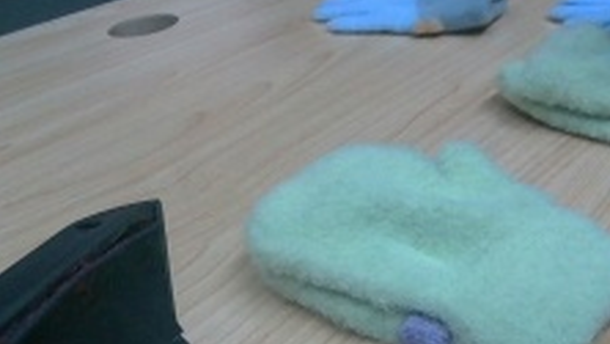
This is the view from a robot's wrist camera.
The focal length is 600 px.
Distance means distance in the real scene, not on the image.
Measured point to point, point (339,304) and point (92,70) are 283 millimetres apart.
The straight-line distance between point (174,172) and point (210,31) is 191 millimetres.
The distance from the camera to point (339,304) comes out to 173 millimetres.
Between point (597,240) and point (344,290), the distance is 75 millimetres.
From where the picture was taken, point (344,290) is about 169 millimetres away.
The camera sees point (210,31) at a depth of 435 millimetres.
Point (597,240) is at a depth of 161 millimetres.
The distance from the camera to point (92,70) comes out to 398 millimetres.
